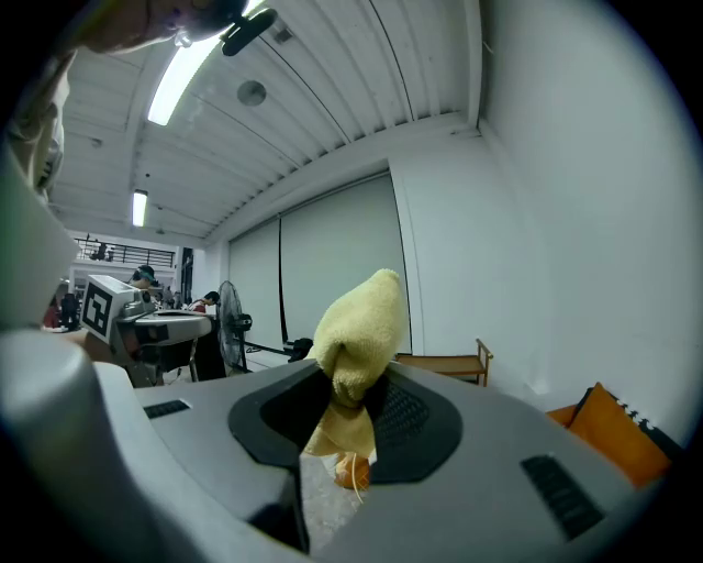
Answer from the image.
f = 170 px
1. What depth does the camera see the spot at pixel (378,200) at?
It's roughly 1.77 metres from the lens.
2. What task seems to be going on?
The gripper seems to be picking up or holding a yellow cloth.
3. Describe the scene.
A gripper holds a soft yellow cloth between its dark pads in a white-walled room with bright ceiling lights. A standing fan, a low wooden piece of furniture and an orange item are around it. People can be seen in the background on the left.
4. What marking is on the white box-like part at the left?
It has a black and white square marker that looks like a fiducial tag.
